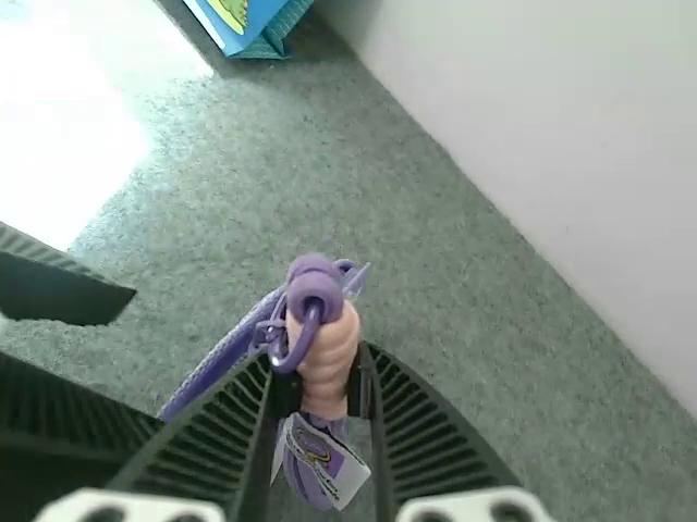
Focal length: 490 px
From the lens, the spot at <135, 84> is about 46.4 cm away.
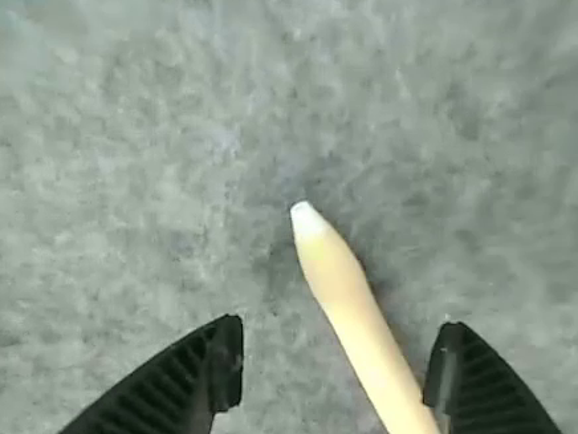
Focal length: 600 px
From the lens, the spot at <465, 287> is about 13.2 cm away.
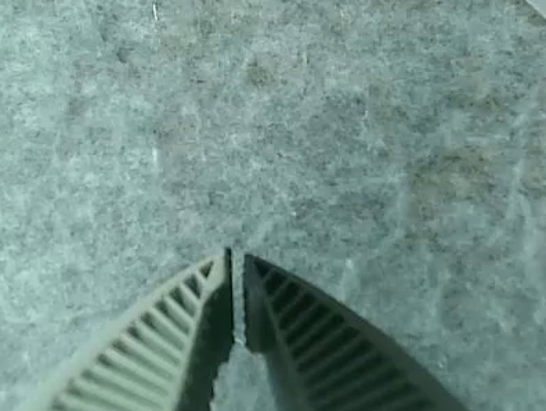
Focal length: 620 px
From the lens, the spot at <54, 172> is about 16.2 cm away.
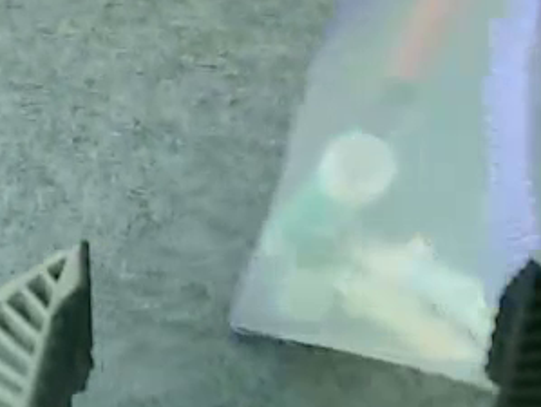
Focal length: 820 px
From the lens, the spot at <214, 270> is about 34.7 cm away.
